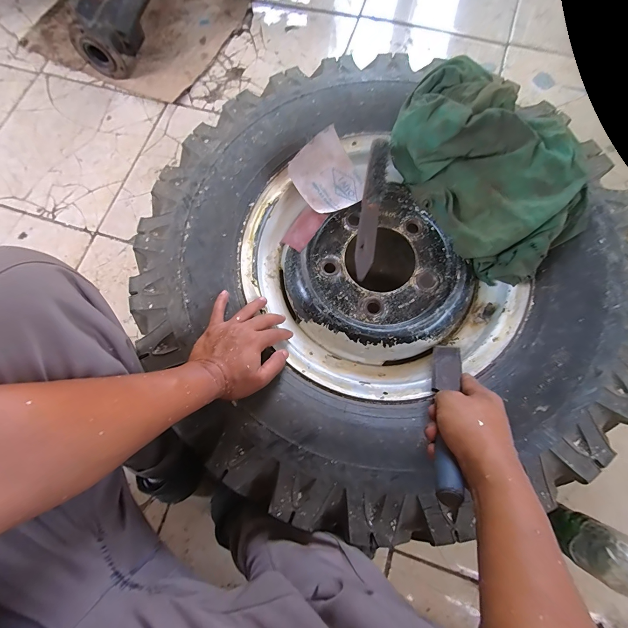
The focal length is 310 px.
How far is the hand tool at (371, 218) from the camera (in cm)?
49.3
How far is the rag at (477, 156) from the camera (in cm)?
46.6
